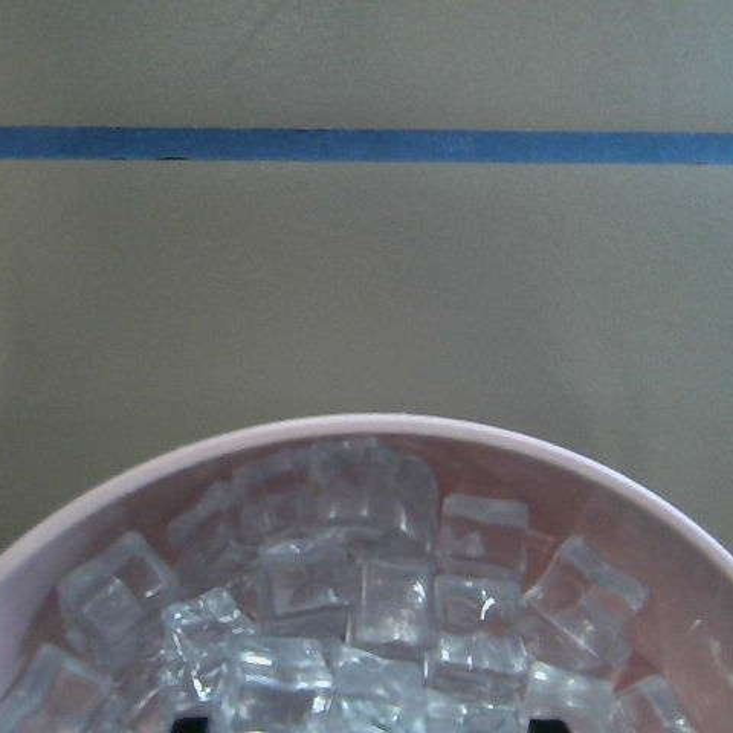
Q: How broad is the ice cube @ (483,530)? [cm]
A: 2.2
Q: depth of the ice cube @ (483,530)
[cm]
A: 18.3
